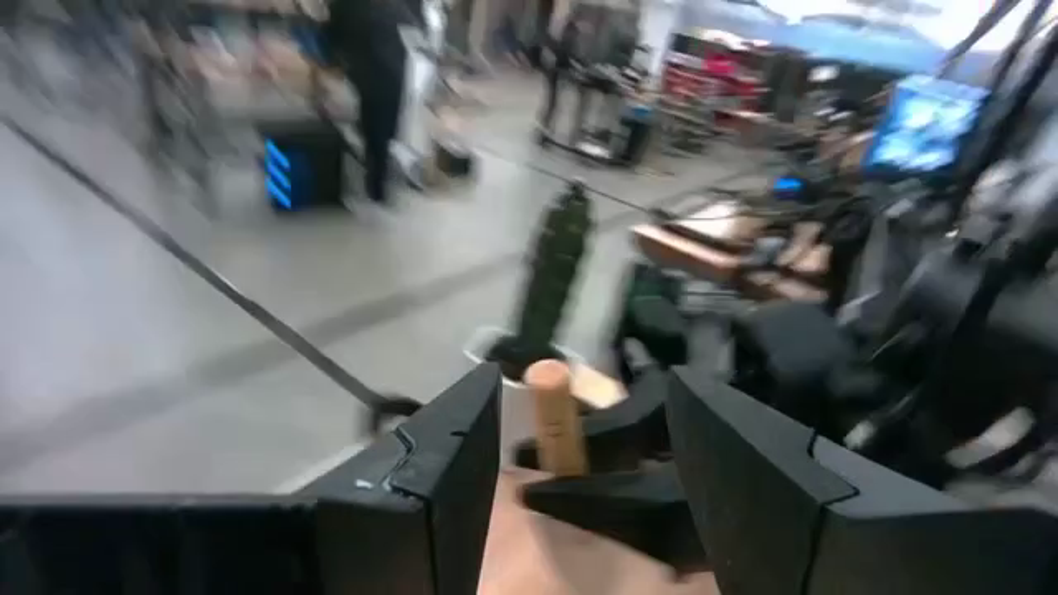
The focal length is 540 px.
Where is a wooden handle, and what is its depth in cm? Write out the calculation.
Position in the image: (549, 379)
Edges: (535, 422), (577, 415)
Span in the image = √((577 − 535)² + (422 − 415)²) = 43 px
Real span ≈ 1.7 cm
Depth = focal length × real span / span in the image = 540 × 1.7 / 43 = 21.3 cm
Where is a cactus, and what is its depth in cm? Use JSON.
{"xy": [526, 347], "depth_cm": 65.3}
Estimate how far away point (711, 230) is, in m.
1.99
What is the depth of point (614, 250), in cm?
379.0
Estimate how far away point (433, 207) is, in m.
4.09
